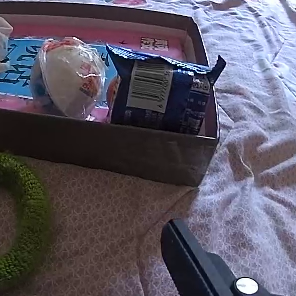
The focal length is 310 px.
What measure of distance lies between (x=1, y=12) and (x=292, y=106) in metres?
0.360

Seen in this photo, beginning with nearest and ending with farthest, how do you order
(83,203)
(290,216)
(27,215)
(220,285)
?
(220,285) → (27,215) → (83,203) → (290,216)

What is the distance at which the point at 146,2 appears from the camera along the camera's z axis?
45.1 centimetres

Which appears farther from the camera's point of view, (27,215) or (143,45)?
(143,45)

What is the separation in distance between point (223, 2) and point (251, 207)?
16.66 inches

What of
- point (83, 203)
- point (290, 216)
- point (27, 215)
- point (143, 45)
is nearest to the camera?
point (27, 215)

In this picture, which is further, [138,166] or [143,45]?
[143,45]

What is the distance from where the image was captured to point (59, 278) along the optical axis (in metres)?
0.135

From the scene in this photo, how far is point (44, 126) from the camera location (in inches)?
6.63

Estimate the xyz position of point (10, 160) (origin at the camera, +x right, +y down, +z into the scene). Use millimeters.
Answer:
(-74, 7, 155)

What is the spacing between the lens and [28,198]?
0.475ft

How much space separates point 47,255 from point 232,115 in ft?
0.611

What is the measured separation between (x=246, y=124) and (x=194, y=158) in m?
0.094

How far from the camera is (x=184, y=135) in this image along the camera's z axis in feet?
0.552

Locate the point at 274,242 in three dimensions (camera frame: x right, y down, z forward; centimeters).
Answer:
(7.8, 5.5, 16.8)

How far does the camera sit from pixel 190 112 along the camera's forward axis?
17.0 centimetres

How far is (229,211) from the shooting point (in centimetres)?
18.0

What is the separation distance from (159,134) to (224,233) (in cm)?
6.7

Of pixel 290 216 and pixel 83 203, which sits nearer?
pixel 83 203

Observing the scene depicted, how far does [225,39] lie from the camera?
382 millimetres

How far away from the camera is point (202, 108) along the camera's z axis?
0.170 meters

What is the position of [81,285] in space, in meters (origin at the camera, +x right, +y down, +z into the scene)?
(-0.029, 0.066, 0.135)

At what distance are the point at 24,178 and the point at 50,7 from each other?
0.880ft
